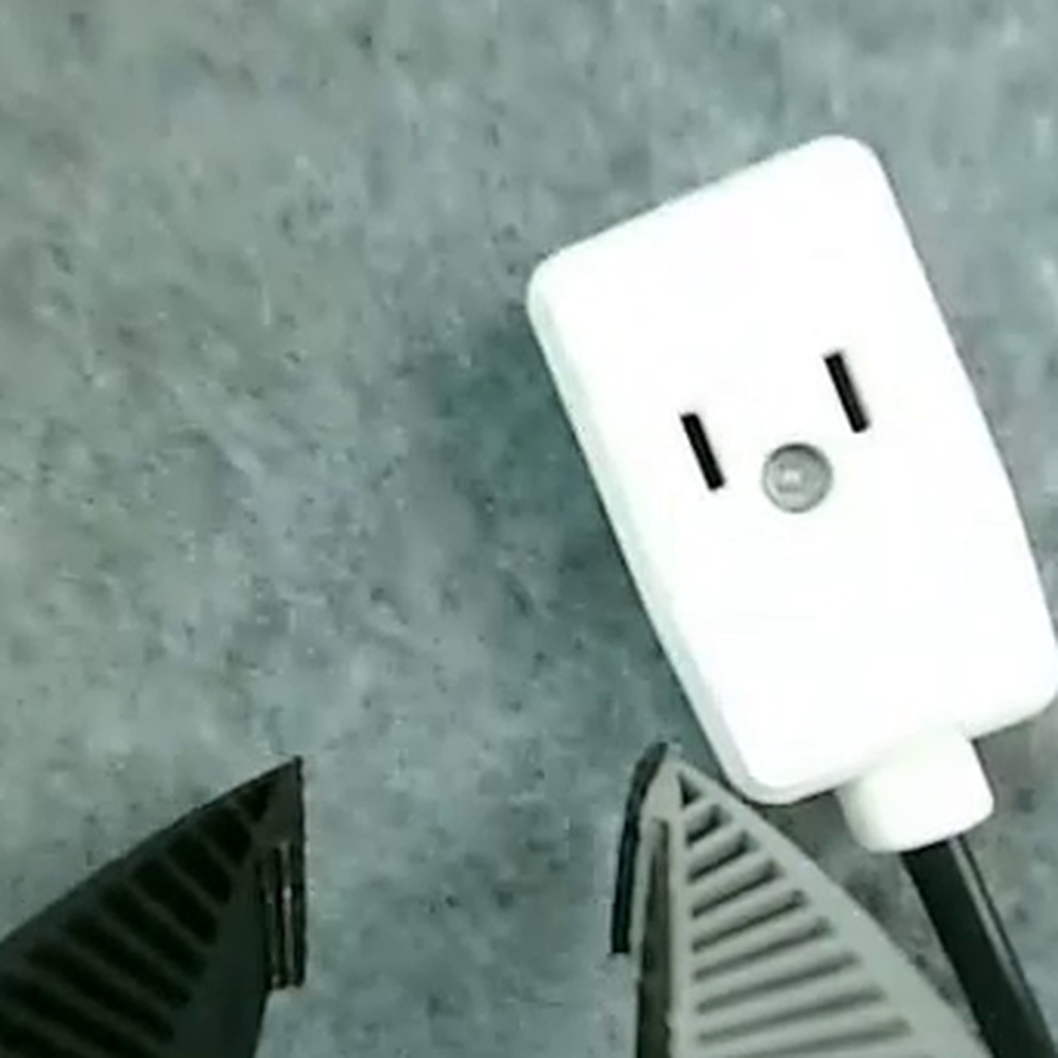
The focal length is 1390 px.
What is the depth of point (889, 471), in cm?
10.8
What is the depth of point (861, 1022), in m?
0.094
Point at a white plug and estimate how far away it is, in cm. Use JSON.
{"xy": [774, 406], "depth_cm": 11.0}
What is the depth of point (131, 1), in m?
0.141
